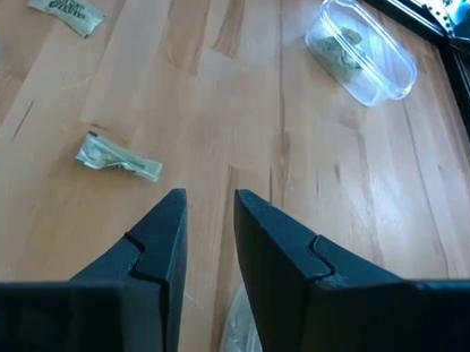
I need to know which of the green-and-white paper sweetener packet at column 56, row 0 and the small bin at column 352, row 46 is farther from the camera.
small bin
How distant is the small bin at column 352, row 46 from the green-and-white paper sweetener packet at column 56, row 0, in inches? Just the number.
13.0
